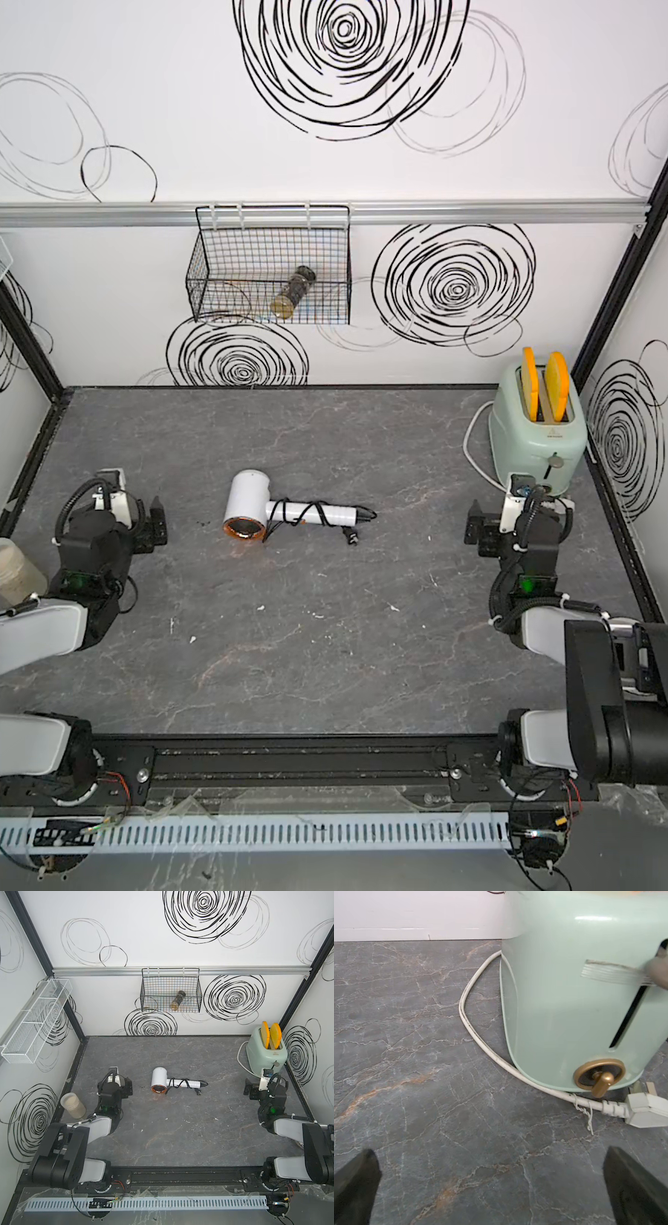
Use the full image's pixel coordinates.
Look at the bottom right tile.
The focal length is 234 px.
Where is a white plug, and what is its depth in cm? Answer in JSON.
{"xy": [650, 1108], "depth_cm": 18.8}
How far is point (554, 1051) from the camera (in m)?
0.18
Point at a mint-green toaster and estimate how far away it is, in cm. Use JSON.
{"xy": [599, 963], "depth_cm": 12.5}
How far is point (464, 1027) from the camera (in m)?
0.28
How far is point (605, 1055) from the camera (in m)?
0.17
